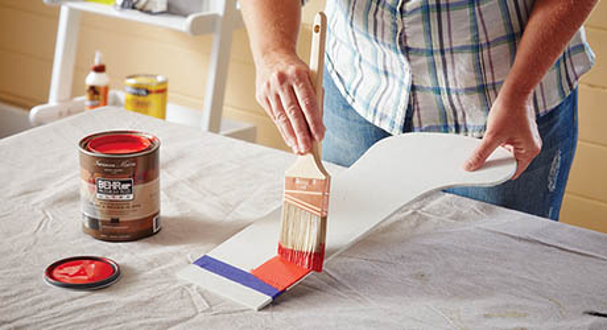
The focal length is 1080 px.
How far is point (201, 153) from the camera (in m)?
1.576
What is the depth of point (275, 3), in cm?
145.8
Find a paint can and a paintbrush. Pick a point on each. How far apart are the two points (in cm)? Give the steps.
Paint can: pixel (120, 185), depth ≈ 126.7 cm
Paintbrush: pixel (308, 184), depth ≈ 123.3 cm
Offset in the image plane ≈ 22.0 cm
Depth offset = 126.7 - 123.3 = 3.4 cm
Distance = √(offset in the image plane² + depth offset²) = √(22.0² + 3.4²) = 22.3 cm
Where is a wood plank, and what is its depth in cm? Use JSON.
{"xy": [360, 202], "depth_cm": 138.3}
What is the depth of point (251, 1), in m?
1.478
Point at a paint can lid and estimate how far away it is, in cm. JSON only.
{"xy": [82, 272], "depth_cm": 122.0}
